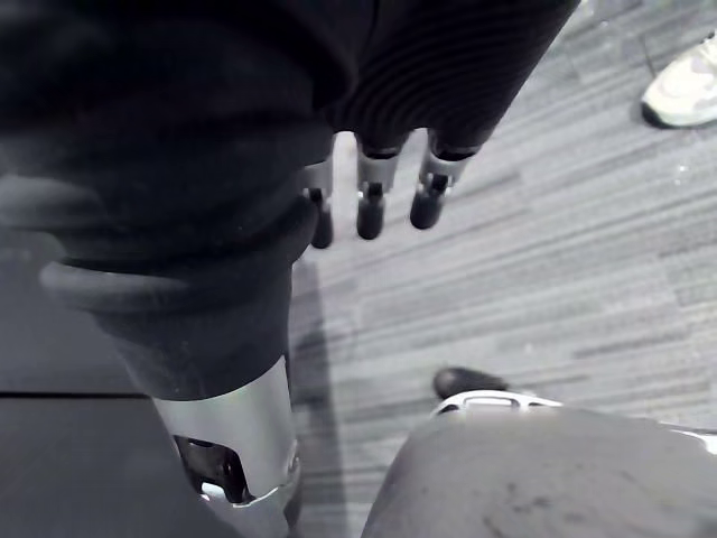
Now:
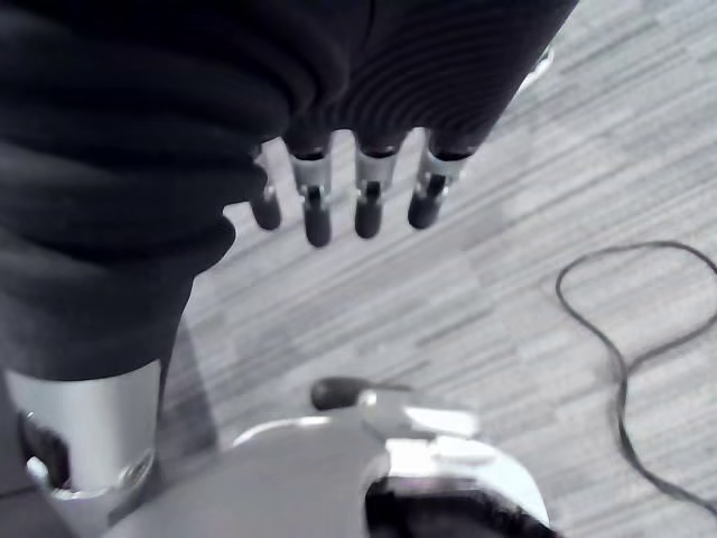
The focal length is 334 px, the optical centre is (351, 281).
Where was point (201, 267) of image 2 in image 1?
on the gripper
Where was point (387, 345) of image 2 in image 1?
[536, 347]
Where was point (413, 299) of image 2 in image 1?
[581, 303]
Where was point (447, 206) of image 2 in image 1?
[648, 201]
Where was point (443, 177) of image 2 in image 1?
on the gripper
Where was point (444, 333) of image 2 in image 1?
[614, 348]
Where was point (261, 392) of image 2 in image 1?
[383, 363]
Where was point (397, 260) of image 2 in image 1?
[567, 255]
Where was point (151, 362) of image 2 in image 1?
on the gripper
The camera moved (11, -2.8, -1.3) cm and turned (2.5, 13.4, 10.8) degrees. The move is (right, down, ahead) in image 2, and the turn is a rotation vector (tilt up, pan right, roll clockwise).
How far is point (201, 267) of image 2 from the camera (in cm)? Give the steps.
In image 1: it moves with the camera, so can't triangulate
Estimated depth ≈ 6.4 cm
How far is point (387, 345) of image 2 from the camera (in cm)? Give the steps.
In image 1: (536, 347)
Lens distortion: small
Without the rotation = (536, 347) rotated by (-2.5, -13.4, -10.8) degrees = (455, 329)
Disparity in x = 455 - 387 = 68 px
Pixels from centre = 455 - 351 = 104 px
Depth = (focal length · move right - pixels from centre · move ahead) / disparity = (334 · 11 - 104 · (-1.3)) / 68 = (3674 - (-135.2)) / 68 = 3809.2 / 68 = 56.0 cm
